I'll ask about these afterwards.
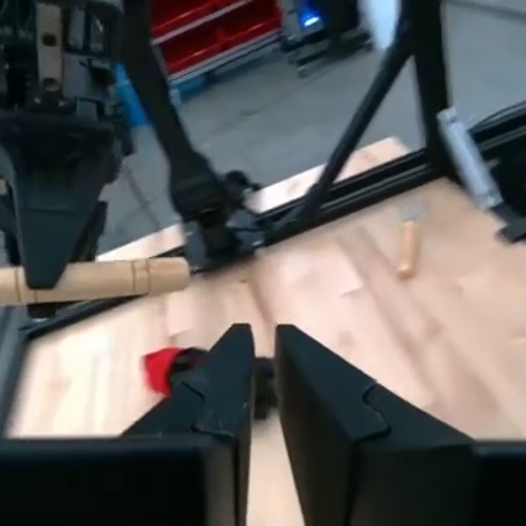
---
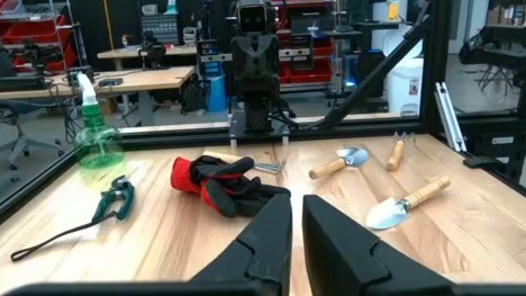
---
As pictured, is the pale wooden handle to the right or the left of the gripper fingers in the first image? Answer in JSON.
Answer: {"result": "left"}
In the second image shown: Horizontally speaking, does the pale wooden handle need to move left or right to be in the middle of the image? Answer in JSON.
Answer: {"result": "left"}
